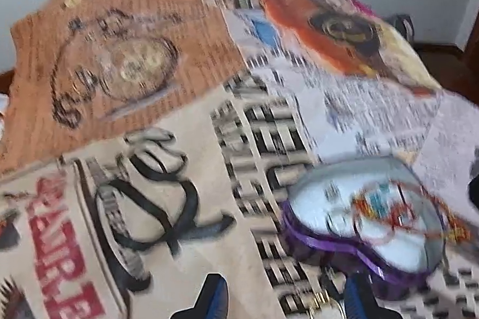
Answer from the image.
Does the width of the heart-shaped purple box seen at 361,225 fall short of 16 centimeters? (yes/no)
Yes
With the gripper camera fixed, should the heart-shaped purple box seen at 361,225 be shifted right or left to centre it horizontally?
left
